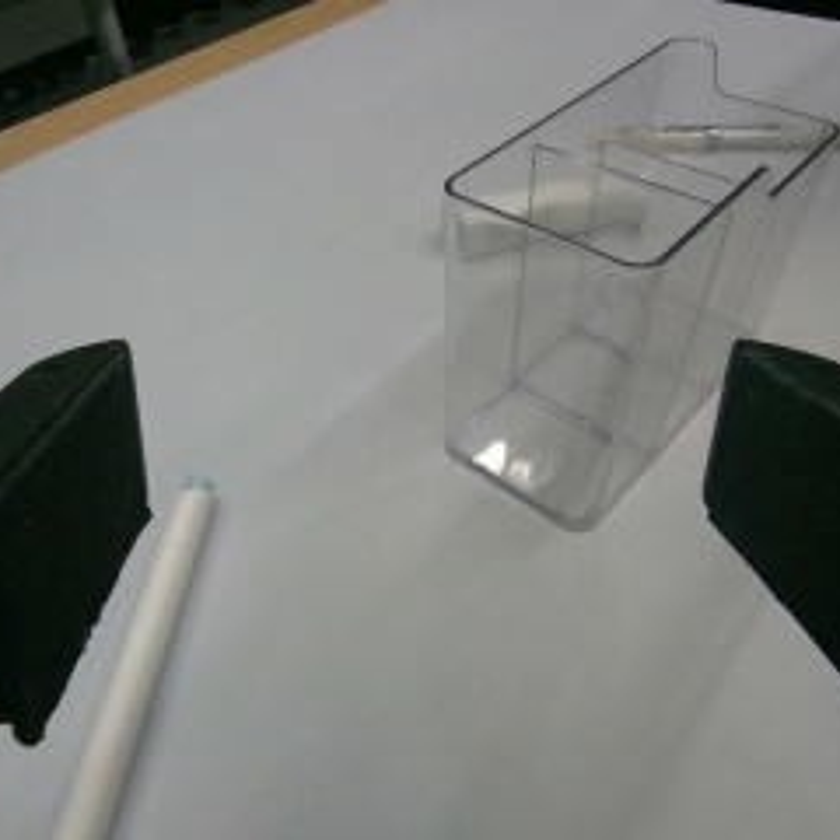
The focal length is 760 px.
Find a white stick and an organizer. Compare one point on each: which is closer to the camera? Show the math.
White stick: at (92, 796), depth ≈ 19.0 cm
Organizer: at (624, 225), depth ≈ 24.8 cm
Compare the depths: 19.0 < 24.8
Answer: white stick
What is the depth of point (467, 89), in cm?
47.7
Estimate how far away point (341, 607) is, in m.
0.227
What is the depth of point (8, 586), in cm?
7.1
